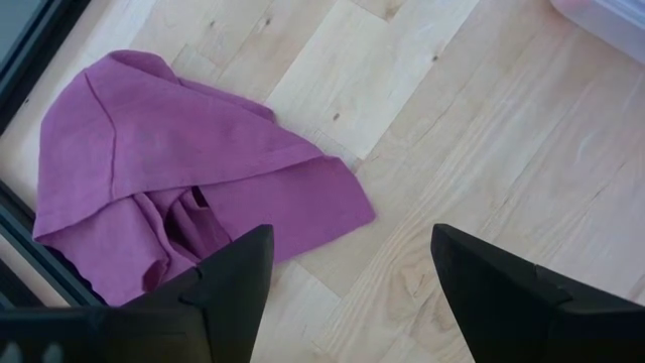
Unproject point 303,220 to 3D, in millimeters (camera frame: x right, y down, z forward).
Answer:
(-16, 26, 238)

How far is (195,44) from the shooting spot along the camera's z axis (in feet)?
0.920

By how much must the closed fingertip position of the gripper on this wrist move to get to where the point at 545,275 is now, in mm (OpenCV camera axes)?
(36, 0, -41)

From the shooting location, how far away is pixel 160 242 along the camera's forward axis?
0.216 metres

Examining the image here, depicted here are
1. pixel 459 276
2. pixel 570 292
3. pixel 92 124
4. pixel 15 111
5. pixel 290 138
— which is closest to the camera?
pixel 570 292

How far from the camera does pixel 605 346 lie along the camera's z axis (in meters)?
0.047

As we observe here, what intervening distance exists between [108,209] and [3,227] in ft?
0.437

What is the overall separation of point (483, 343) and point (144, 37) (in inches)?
13.32

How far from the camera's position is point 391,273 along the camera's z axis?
0.233 metres

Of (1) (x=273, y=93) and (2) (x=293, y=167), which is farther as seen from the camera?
(1) (x=273, y=93)

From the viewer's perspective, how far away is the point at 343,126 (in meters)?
0.249

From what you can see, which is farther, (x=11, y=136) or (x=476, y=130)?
(x=11, y=136)

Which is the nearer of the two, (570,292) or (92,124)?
(570,292)

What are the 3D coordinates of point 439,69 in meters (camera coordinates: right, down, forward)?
(0.085, -0.085, 0.239)

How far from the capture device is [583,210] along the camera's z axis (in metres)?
0.213

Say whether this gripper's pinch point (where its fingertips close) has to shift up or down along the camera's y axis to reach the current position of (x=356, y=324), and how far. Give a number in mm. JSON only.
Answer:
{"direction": "down", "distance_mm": 82}

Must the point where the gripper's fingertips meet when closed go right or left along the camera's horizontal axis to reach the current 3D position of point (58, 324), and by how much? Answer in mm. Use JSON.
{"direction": "left", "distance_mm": 39}

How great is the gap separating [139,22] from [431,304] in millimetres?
341

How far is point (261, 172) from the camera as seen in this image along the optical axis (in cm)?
23.4

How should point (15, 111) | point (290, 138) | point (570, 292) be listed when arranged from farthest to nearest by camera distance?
point (15, 111) → point (290, 138) → point (570, 292)

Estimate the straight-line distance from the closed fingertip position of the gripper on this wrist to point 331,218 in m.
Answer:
0.130

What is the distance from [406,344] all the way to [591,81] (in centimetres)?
22.0

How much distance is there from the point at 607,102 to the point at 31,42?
467 mm

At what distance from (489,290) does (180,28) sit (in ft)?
1.023

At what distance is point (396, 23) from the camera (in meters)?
0.248

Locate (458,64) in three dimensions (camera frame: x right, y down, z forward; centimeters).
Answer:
(9.7, -8.8, 23.7)

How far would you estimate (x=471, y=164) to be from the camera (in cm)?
22.9
